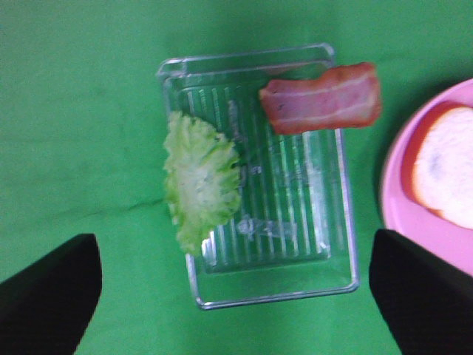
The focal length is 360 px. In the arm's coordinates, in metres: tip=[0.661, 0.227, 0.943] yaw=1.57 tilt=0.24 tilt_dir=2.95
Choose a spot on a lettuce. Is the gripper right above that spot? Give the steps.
Lettuce: at (202, 179)
Spot straight below the gripper: (219, 167)
Error right in the picture ≈ -0.014 m
Error up in the picture ≈ -0.010 m
Picture right, in the arm's axes = (cos(yaw), sin(yaw)) = (cos(1.57), sin(1.57)) = (0.001, 1.000)
Picture up, in the arm's axes = (-sin(yaw), cos(yaw)) = (-1.000, 0.001)
Move = error right · picture right + error up · picture up = -0.014 · (0.001, 1.000) + (-0.010) · (-1.000, 0.001) = (0.010, -0.014) m
Goal = tip + move = (0.661, 0.227) + (0.010, -0.014) = (0.671, 0.213) m
Length of the move = √(0.010² + (-0.014)²) = 0.017 m
Lined up (within 0.02 m)? 0.017 < 0.02, so yes
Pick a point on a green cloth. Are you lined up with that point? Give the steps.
Green cloth: at (83, 120)
Spot straight below the gripper: (219, 167)
Error right in the picture ≈ -0.118 m
Error up in the picture ≈ 0.038 m
Picture right, in the arm's axes = (cos(yaw), sin(yaw)) = (cos(1.57), sin(1.57)) = (0.001, 1.000)
Picture up, in the arm's axes = (-sin(yaw), cos(yaw)) = (-1.000, 0.001)
Move = error right · picture right + error up · picture up = -0.118 · (0.001, 1.000) + 0.038 · (-1.000, 0.001) = (-0.038, -0.118) m
Goal = tip + move = (0.661, 0.227) + (-0.038, -0.118) = (0.623, 0.109) m
Length of the move = √((-0.038)² + (-0.118)²) = 0.124 m
Lined up (within 0.02 m)? 0.124 ≥ 0.02, so no
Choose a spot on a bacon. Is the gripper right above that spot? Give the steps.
Bacon: at (342, 99)
Spot straight below the gripper: (219, 167)
Error right in the picture ≈ 0.085 m
Error up in the picture ≈ 0.059 m
Picture right, in the arm's axes = (cos(yaw), sin(yaw)) = (cos(1.57), sin(1.57)) = (0.001, 1.000)
Picture up, in the arm's axes = (-sin(yaw), cos(yaw)) = (-1.000, 0.001)
Move = error right · picture right + error up · picture up = 0.085 · (0.001, 1.000) + 0.059 · (-1.000, 0.001) = (-0.059, 0.085) m
Goal = tip + move = (0.661, 0.227) + (-0.059, 0.085) = (0.602, 0.312) m
Length of the move = √((-0.059)² + 0.085²) = 0.103 m
Lined up (within 0.02 m)? 0.103 ≥ 0.02, so no
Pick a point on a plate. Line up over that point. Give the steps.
Plate: at (448, 240)
Spot straight below the gripper: (219, 167)
Error right in the picture ≈ 0.212 m
Error up in the picture ≈ -0.064 m
Picture right, in the arm's axes = (cos(yaw), sin(yaw)) = (cos(1.57), sin(1.57)) = (0.001, 1.000)
Picture up, in the arm's axes = (-sin(yaw), cos(yaw)) = (-1.000, 0.001)
Move = error right · picture right + error up · picture up = 0.212 · (0.001, 1.000) + (-0.064) · (-1.000, 0.001) = (0.064, 0.212) m
Goal = tip + move = (0.661, 0.227) + (0.064, 0.212) = (0.725, 0.439) m
Length of the move = √(0.064² + 0.212²) = 0.221 m
Already lined up (within 0.02 m)? 0.221 ≥ 0.02, so no
